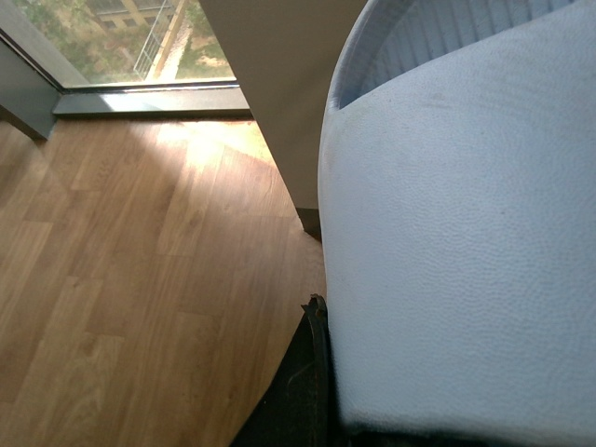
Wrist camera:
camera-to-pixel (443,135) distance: 0.07 meters
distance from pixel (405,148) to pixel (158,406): 0.72 meters
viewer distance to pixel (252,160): 0.86 meters
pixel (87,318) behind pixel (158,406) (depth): 0.11 meters
